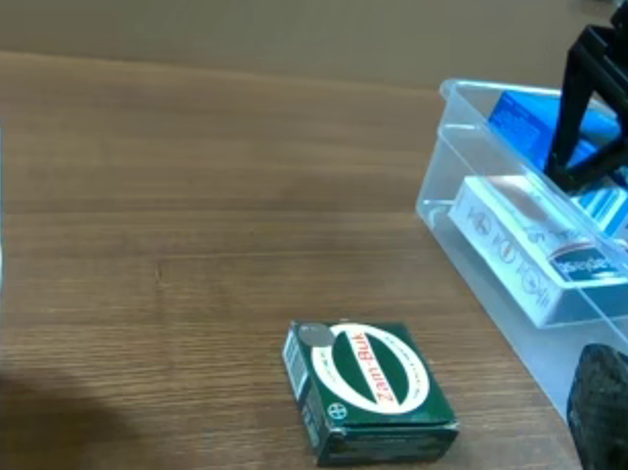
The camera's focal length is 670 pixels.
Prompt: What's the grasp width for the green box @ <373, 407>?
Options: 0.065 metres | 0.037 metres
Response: 0.065 metres

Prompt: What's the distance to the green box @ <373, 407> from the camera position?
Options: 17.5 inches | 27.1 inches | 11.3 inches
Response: 11.3 inches

